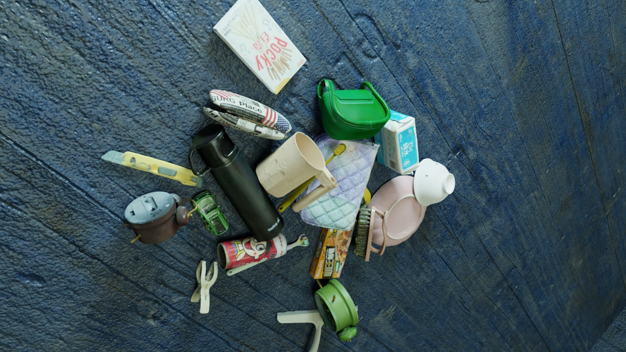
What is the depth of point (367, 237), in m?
0.995
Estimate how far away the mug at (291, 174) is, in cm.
83.7
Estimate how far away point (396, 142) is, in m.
0.940
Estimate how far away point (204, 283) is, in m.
0.865
